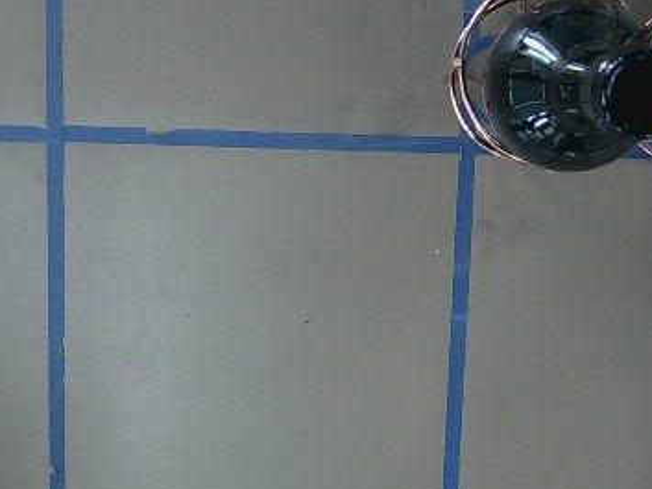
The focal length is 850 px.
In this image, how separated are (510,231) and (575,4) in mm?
194

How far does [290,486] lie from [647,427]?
224 millimetres

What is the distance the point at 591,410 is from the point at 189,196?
0.277 metres

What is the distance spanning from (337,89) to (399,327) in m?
0.148

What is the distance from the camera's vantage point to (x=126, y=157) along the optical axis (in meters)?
0.518

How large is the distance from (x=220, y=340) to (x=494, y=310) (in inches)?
6.60

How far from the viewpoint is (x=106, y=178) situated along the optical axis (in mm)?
521

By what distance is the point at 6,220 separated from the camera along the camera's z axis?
530 mm

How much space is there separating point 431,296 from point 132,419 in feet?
0.658

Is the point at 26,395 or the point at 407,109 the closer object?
the point at 407,109

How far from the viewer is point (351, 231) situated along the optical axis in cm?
51.3

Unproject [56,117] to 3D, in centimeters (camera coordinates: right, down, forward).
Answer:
(-15.9, -7.6, 51.9)

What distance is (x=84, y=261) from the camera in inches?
20.85

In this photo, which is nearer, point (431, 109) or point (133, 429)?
point (431, 109)

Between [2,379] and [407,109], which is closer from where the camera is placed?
[407,109]

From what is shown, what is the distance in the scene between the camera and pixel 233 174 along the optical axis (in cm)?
51.4

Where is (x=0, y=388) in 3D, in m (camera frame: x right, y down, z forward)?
(-0.200, 0.089, 0.546)

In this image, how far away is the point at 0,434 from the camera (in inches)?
21.66

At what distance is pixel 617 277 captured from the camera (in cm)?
50.2

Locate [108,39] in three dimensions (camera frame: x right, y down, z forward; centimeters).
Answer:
(-12.7, -12.0, 50.9)

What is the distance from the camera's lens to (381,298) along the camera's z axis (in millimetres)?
517
